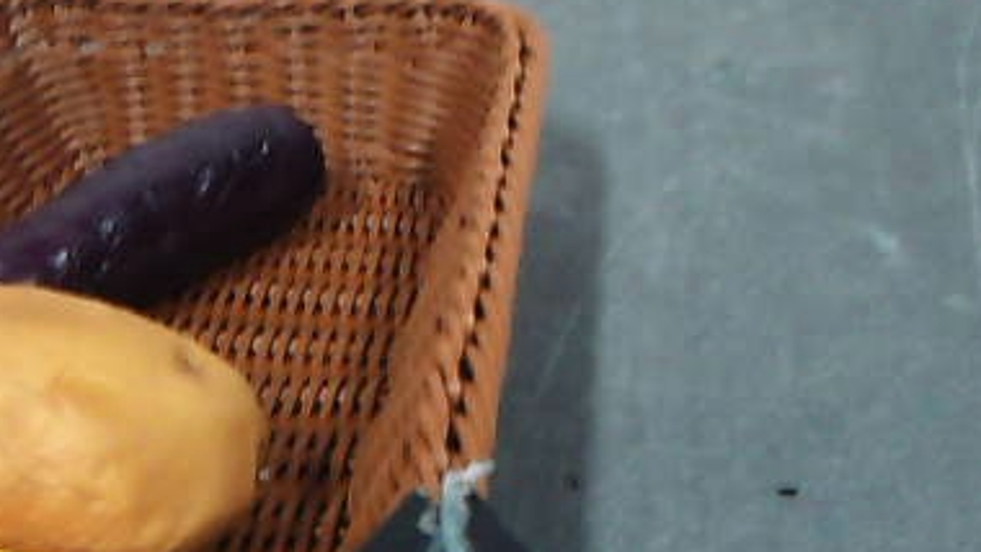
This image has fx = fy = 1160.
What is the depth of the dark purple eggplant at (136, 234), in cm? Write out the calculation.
Real size ~ 3.8 cm
Edges: (103, 169), (167, 292)
Size in pixels = sqrt((167 - 103)**2 + (292 - 169)**2) = 139 px
Distance from the camera = focal length * real size / size in pixels = 1160 * 3.8 / 139 = 31.7 cm
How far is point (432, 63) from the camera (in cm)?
36.6
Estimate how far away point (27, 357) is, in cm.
22.2
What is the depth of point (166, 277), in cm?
31.5
